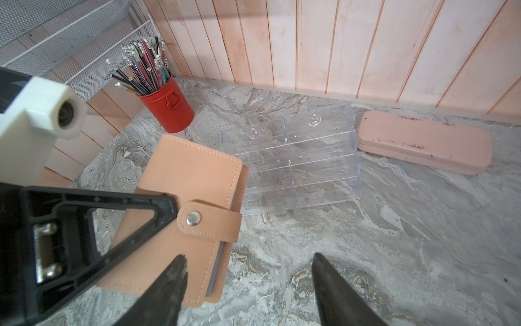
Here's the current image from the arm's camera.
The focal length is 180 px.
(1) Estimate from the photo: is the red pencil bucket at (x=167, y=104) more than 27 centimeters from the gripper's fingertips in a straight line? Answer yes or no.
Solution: Yes.
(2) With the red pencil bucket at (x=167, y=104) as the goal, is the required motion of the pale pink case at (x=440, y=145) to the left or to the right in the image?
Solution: Left.
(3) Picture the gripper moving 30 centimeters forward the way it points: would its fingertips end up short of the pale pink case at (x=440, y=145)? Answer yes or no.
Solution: No.
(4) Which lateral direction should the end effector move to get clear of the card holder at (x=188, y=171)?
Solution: Right.
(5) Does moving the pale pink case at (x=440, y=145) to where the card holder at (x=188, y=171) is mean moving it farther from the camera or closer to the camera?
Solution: Closer.
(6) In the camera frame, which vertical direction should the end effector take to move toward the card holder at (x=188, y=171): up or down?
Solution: Up.
